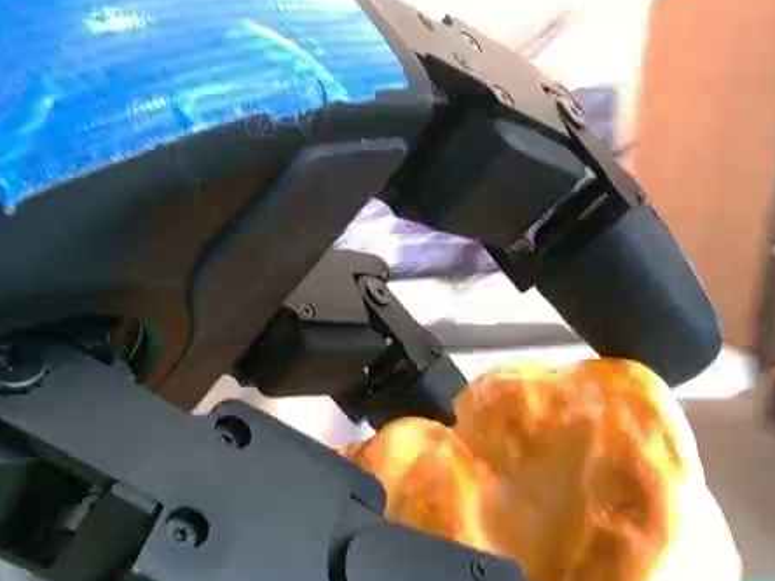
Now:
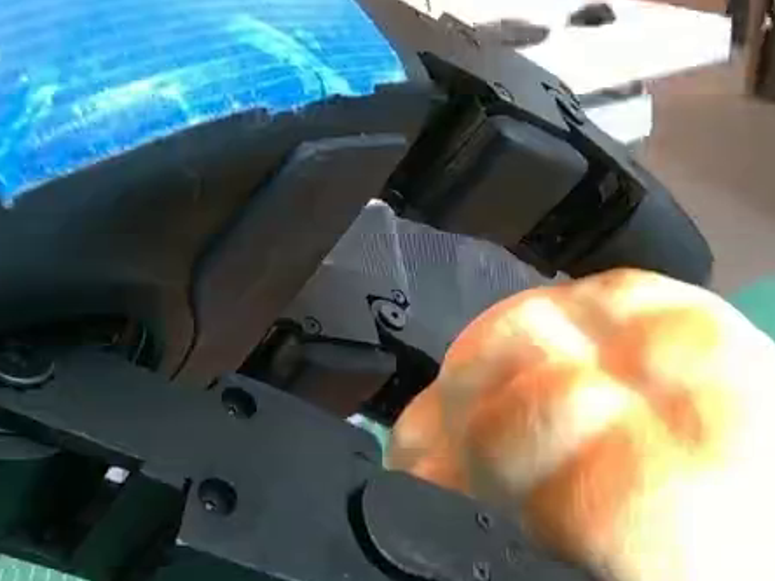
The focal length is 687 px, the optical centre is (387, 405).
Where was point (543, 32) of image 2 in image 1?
hidden
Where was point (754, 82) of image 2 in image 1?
[773, 415]
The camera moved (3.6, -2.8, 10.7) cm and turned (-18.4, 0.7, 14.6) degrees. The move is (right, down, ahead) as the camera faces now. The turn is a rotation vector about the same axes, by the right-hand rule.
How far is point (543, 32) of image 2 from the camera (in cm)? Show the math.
Match in image 1: hidden, so can't triangulate
Estimated depth ≈ 105.7 cm
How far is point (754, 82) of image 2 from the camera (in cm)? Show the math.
Match in image 1: (773, 415)
Lens distortion: small
With the camera's turn undone = (773, 415) rotated by (18.4, -0.7, -14.6) degrees = (750, 84)
Disparity in x = 750 − 754 = -4 px, too small to triangulate
Estimated depth ≈ 254.5 cm
